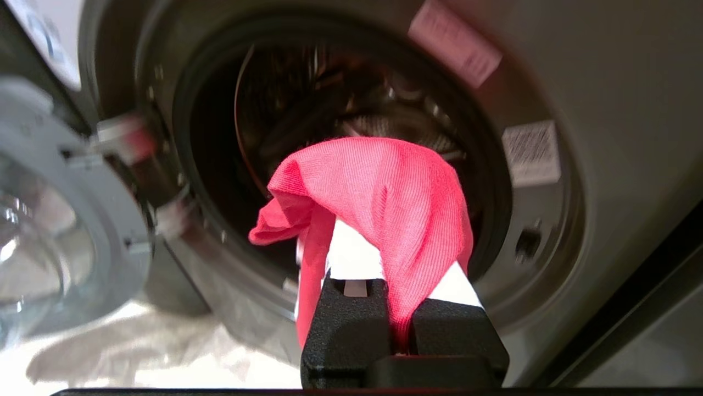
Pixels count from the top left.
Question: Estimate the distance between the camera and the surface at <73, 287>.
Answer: 548 mm

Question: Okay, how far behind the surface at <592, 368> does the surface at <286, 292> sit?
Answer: 227 mm

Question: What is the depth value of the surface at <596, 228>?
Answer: 291 mm

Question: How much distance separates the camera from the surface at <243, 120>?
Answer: 541 mm

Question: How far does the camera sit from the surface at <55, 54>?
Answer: 377 mm

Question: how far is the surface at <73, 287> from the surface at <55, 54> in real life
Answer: 354 mm

